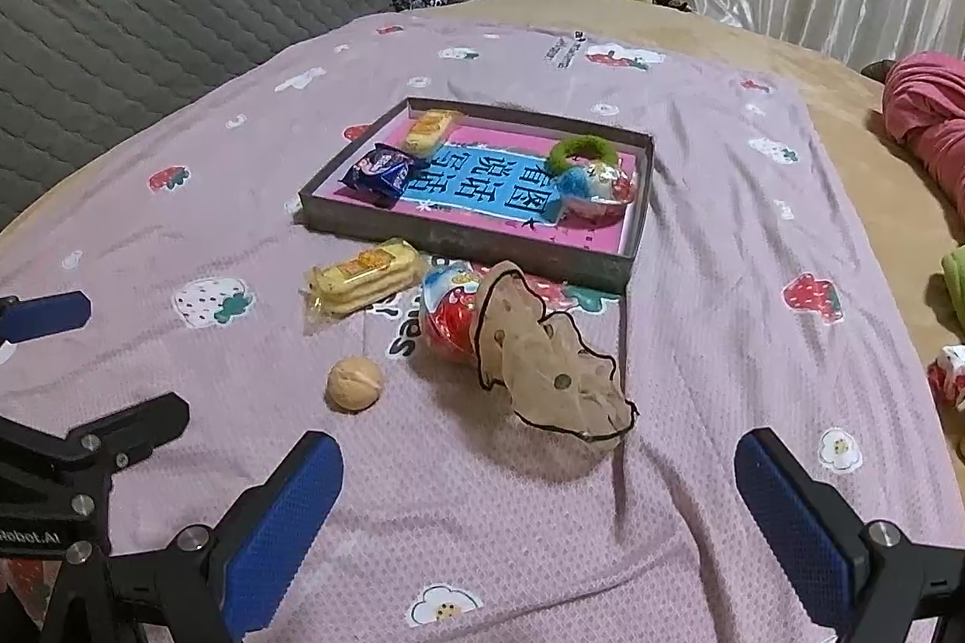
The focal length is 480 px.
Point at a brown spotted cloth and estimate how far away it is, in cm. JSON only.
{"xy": [547, 360], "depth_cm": 22.9}
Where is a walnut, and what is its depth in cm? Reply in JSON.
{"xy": [353, 373], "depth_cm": 25.7}
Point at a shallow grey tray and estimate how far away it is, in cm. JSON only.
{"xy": [468, 247], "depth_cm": 37.8}
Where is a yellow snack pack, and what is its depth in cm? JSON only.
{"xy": [363, 272], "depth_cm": 32.4}
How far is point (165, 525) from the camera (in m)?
0.184
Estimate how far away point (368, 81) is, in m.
0.634
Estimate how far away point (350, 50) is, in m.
0.730
